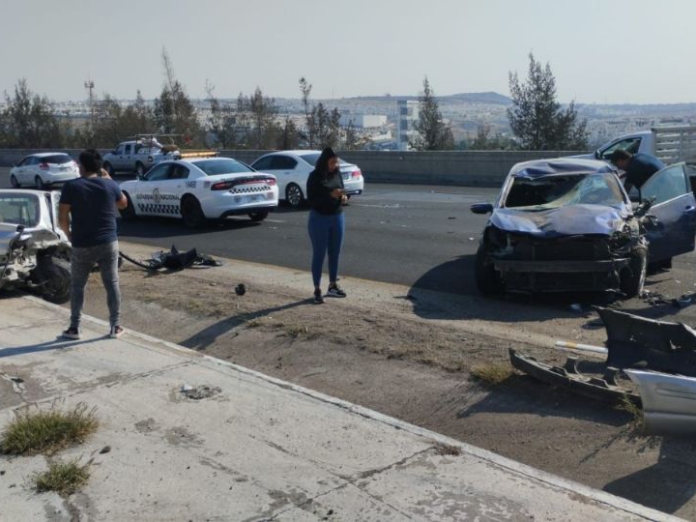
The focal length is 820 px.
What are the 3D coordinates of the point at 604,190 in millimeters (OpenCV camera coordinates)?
(3224, -880, 10324)

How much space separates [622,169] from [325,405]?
7501 millimetres

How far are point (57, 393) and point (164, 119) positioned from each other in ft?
167

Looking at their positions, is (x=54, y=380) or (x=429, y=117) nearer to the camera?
(x=54, y=380)

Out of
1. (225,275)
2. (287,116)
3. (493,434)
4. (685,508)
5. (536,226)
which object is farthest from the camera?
(287,116)

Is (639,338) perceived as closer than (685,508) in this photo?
No

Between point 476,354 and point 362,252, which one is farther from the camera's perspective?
point 362,252

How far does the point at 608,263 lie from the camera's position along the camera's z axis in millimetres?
8908

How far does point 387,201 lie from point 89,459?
17975 millimetres

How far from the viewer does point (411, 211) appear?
19.8 m

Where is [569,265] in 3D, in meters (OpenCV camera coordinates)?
(2.42, 0.05, 8.98)

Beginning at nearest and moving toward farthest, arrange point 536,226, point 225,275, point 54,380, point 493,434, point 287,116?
point 493,434 → point 54,380 → point 536,226 → point 225,275 → point 287,116

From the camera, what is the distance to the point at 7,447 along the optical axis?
16.8 ft

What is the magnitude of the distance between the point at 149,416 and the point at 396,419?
5.75ft

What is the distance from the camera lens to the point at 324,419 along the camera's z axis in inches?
223

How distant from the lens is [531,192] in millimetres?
10657

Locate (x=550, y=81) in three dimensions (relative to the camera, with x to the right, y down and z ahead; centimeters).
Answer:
(905, -801, 3672)

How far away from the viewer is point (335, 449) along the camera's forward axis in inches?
202

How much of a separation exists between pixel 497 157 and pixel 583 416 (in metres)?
23.0

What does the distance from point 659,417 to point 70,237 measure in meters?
5.81

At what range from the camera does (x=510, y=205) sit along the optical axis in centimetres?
1056

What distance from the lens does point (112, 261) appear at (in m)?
7.91

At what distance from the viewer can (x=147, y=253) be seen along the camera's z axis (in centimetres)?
1502
